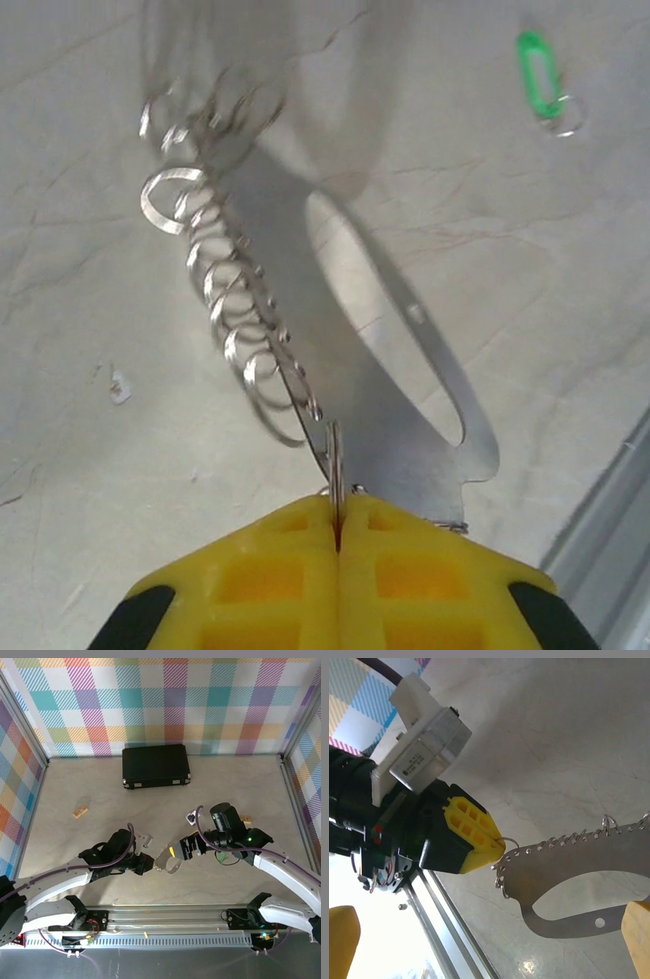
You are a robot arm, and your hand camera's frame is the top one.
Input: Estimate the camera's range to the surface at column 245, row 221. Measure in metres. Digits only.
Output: 0.186
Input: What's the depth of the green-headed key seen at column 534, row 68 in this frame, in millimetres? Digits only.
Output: 280
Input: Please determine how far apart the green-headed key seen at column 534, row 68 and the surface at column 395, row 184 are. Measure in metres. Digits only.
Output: 0.127
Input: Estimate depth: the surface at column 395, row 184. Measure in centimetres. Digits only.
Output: 22.2
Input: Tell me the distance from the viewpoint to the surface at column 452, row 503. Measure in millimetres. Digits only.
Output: 211
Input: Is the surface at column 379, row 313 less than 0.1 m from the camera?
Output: Nope.
